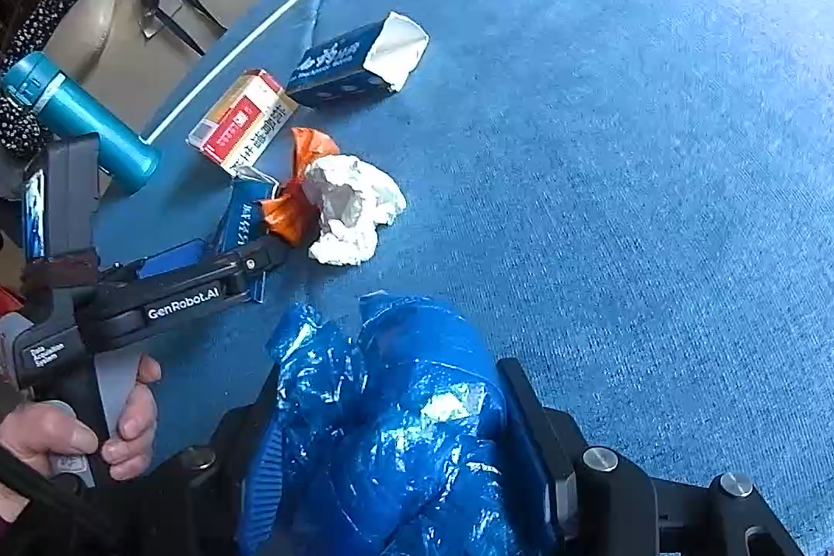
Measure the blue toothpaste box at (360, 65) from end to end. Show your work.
True size ≈ 11.2 cm
Opposite edges: (289, 97), (428, 36)
Apparent size = √((428 - 289)² + (97 - 36)²) = 152 px
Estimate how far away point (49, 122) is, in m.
0.441
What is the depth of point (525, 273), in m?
0.195
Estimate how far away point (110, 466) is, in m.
0.192
